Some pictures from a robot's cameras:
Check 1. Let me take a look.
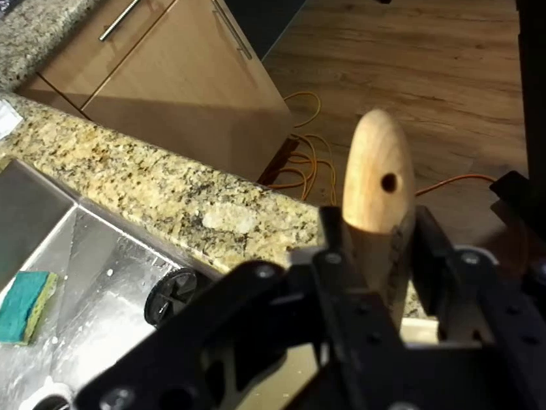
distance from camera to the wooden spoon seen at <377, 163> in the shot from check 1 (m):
0.15
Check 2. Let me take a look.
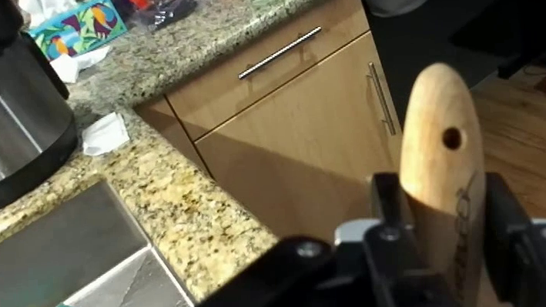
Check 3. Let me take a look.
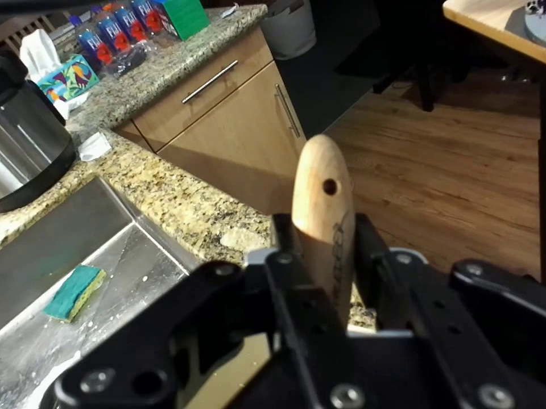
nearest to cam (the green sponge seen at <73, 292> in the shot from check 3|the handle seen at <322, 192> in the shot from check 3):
handle
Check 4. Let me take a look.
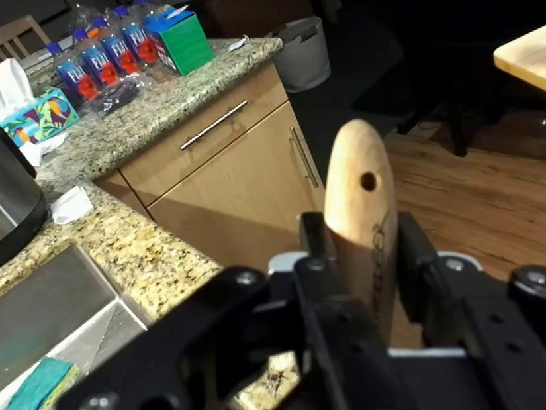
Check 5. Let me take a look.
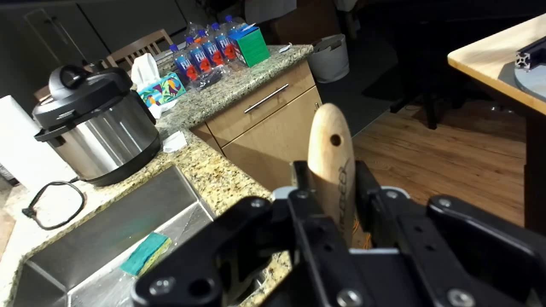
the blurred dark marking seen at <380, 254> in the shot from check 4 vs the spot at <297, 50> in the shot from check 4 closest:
blurred dark marking seen at <380, 254> in the shot from check 4
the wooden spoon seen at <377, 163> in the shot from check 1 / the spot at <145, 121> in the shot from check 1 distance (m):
1.09
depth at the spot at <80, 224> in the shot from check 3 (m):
0.82
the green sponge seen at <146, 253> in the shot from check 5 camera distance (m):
0.76
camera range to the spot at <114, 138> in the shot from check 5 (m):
0.77
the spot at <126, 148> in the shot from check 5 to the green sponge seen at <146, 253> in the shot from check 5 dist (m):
0.27
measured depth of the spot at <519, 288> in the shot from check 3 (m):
0.12
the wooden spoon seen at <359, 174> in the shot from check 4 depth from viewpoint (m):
0.15
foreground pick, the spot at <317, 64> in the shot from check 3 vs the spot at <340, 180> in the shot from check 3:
spot at <340, 180> in the shot from check 3
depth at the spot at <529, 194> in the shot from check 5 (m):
0.64
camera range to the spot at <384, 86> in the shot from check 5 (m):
2.46
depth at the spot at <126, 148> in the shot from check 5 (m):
0.79
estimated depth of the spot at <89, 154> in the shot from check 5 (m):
0.76
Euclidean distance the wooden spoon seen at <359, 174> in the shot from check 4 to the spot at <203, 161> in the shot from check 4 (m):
1.00
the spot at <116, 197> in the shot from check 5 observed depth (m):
0.77
